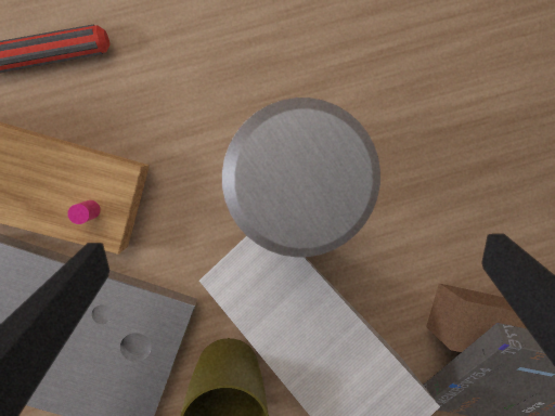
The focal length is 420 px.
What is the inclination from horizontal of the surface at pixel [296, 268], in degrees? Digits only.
22
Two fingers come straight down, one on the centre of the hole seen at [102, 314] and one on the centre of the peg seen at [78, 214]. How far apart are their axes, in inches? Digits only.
2.6
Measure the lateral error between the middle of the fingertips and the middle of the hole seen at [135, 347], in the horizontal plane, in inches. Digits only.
4.9
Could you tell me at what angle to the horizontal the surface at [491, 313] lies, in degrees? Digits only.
1
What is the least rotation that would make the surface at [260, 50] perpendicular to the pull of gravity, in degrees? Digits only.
0
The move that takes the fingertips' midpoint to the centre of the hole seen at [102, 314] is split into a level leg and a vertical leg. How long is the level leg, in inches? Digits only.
4.8
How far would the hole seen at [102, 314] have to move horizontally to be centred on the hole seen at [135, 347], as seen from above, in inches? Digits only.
1.1
